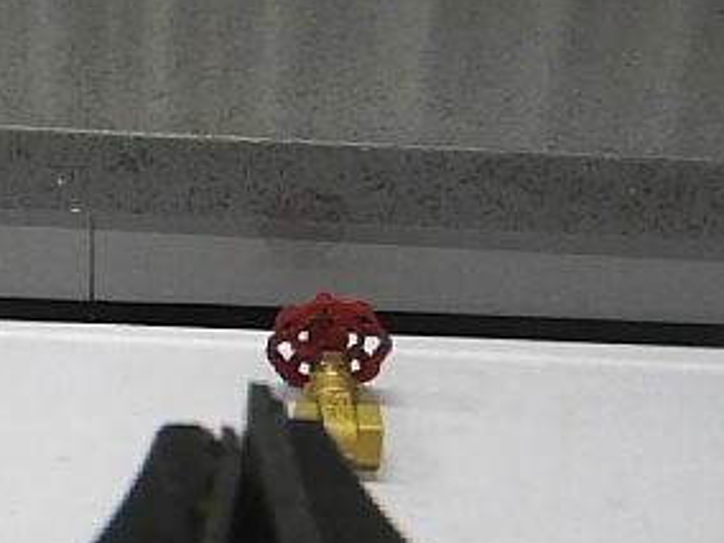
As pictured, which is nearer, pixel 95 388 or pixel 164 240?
pixel 95 388

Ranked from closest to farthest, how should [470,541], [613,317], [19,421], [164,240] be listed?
1. [470,541]
2. [19,421]
3. [164,240]
4. [613,317]

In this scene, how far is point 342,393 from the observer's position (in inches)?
19.44

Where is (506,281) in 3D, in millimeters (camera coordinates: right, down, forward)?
(68, 5, 604)

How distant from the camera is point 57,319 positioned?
0.594m

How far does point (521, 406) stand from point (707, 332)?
4.95 inches

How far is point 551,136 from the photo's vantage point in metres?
0.583

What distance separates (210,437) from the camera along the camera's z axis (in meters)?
0.118

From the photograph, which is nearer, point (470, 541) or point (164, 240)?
point (470, 541)

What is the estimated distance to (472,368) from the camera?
1.891 ft

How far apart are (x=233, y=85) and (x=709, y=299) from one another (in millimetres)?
252

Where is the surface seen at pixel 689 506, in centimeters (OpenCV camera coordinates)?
(12.2, 8.8, 49.3)

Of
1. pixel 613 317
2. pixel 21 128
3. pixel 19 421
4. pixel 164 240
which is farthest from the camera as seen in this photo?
pixel 613 317

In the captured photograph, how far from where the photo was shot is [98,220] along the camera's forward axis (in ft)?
1.874

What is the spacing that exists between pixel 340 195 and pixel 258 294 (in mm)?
68

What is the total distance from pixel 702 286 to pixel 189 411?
0.255 m

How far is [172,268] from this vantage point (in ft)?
1.930

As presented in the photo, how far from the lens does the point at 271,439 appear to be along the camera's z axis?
118 millimetres

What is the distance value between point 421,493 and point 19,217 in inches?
8.93

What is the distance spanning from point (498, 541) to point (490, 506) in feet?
0.074

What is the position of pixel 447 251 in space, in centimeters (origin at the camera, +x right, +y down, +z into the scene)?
(4.0, -1.0, 59.2)

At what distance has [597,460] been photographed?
0.515m

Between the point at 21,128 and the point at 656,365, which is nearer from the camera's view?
the point at 21,128
